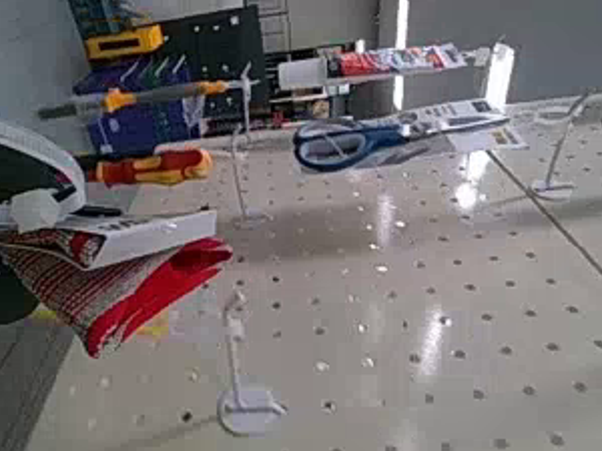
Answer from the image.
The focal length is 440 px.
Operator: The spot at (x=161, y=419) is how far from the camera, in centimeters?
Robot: ~25.5 cm.
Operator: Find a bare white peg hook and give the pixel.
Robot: (x=251, y=409)
